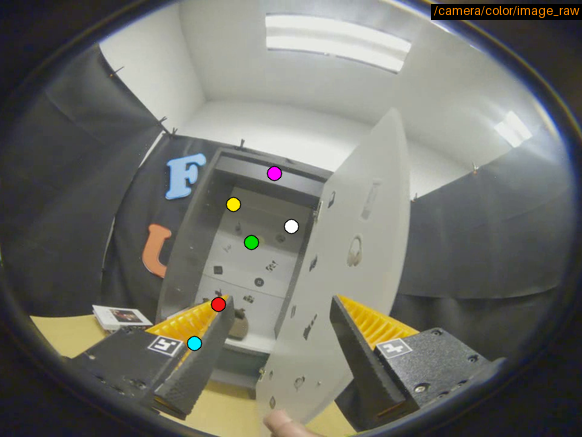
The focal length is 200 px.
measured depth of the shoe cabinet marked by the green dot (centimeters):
79
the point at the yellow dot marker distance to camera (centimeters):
83
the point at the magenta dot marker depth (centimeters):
60
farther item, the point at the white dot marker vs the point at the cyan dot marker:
point at the white dot marker
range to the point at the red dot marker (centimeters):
13
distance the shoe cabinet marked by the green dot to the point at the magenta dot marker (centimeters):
35
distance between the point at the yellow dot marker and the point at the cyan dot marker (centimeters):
79
